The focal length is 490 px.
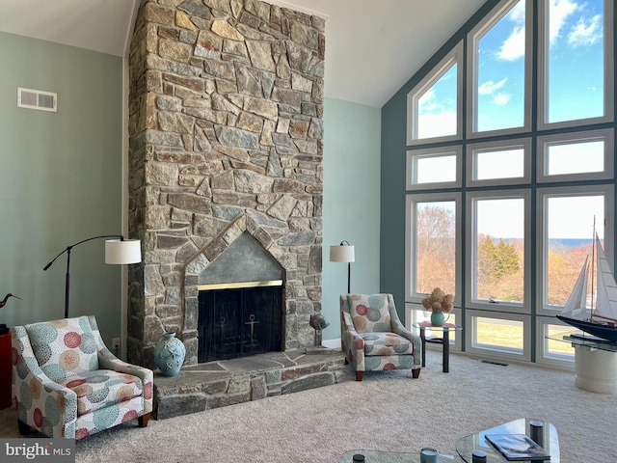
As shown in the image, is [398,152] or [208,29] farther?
[398,152]

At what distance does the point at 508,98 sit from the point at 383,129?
1.86 meters

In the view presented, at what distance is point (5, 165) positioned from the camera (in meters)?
4.78

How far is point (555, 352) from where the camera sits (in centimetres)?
610

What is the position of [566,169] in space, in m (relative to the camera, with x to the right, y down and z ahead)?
(3.18, -0.77, 6.06)

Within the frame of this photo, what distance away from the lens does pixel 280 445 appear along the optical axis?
12.3 feet

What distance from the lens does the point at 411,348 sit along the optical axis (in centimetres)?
545

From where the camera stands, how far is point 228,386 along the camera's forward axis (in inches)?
182

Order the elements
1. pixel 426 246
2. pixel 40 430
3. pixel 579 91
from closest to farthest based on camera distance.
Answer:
pixel 40 430 → pixel 579 91 → pixel 426 246

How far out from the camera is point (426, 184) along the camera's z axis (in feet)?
23.3

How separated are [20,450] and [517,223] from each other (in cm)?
582

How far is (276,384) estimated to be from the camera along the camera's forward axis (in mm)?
4930

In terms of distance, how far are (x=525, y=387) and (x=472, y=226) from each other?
2252 millimetres

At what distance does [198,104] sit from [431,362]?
4197mm

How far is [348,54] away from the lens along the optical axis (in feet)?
21.5

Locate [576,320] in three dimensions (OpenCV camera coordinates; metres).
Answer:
(2.97, 0.99, 5.46)

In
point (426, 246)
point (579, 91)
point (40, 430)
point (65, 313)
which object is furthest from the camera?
point (426, 246)

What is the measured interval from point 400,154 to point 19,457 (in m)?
5.88

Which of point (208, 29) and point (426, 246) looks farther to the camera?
point (426, 246)

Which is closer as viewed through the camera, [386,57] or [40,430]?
[40,430]

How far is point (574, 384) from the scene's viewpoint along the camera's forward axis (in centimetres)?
537

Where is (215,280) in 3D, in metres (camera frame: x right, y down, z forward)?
(-0.98, 0.51, 5.20)

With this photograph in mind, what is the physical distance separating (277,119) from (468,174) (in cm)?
281
